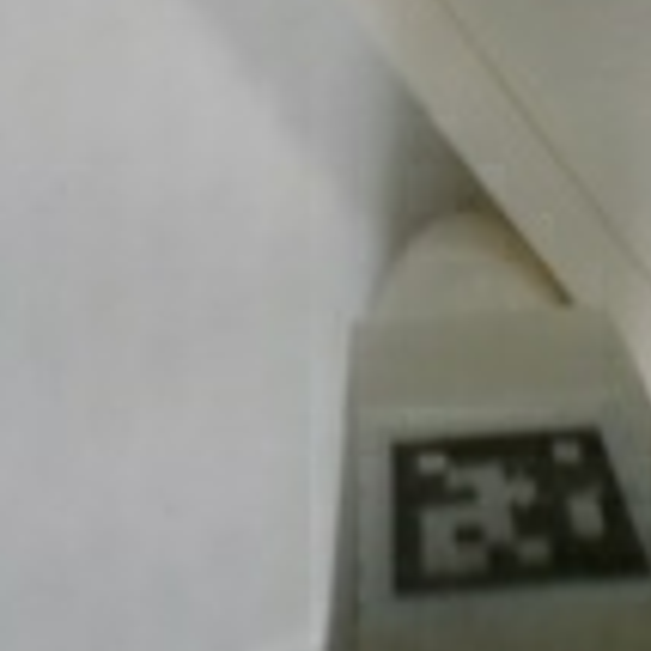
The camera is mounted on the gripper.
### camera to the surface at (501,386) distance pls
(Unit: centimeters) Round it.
9 centimeters

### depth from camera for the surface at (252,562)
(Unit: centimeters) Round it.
15 centimeters

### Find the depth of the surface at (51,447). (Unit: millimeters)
148 millimeters

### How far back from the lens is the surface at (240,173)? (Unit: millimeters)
140 millimeters

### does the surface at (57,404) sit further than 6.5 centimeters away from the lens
yep

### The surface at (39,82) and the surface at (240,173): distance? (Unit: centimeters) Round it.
3 centimeters

